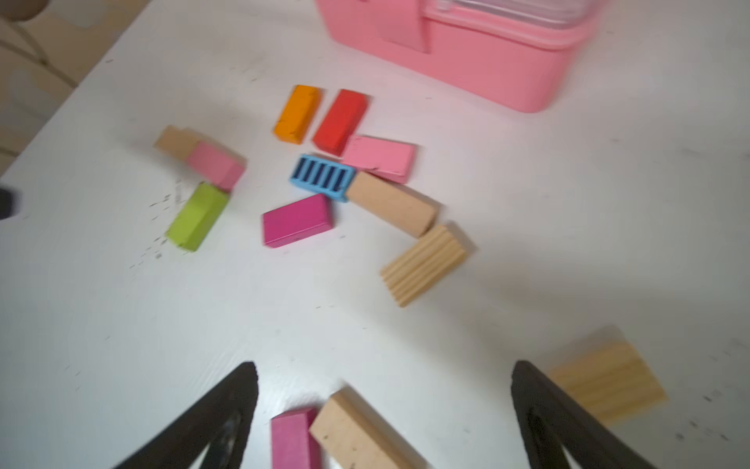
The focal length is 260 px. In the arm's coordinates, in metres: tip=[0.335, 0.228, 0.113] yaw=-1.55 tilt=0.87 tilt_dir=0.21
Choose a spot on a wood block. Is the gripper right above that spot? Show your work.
Wood block: pixel (358, 435)
Where the gripper would land: (411, 362)
Offset right in the picture ≈ -0.035 m
Offset up in the picture ≈ -0.040 m
Picture right, in the arm's axes = (cos(yaw), sin(yaw)) = (cos(-1.55), sin(-1.55)) = (0.021, -1.000)
Picture up, in the arm's axes = (-sin(yaw), cos(yaw)) = (1.000, 0.021)
Move = offset right × picture right + offset up × picture up = -0.035 × (0.021, -1.000) + (-0.040) × (1.000, 0.021) = (-0.041, 0.034) m
Target = tip + move = (0.335, 0.228) + (-0.041, 0.034) = (0.294, 0.262) m
Length of the move = √((-0.041)² + 0.034²) = 0.053 m
Lined up (within 0.02 m)? 0.053 ≥ 0.02, so no
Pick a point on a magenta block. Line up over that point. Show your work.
Magenta block: pixel (292, 441)
Where the gripper would land: (411, 362)
Offset right in the picture ≈ -0.082 m
Offset up in the picture ≈ -0.046 m
Picture right, in the arm's axes = (cos(yaw), sin(yaw)) = (cos(-1.55), sin(-1.55)) = (0.021, -1.000)
Picture up, in the arm's axes = (-sin(yaw), cos(yaw)) = (1.000, 0.021)
Move = offset right × picture right + offset up × picture up = -0.082 × (0.021, -1.000) + (-0.046) × (1.000, 0.021) = (-0.048, 0.081) m
Target = tip + move = (0.335, 0.228) + (-0.048, 0.081) = (0.287, 0.309) m
Length of the move = √((-0.048)² + 0.081²) = 0.094 m
Already lined up (within 0.02 m)? 0.094 ≥ 0.02, so no
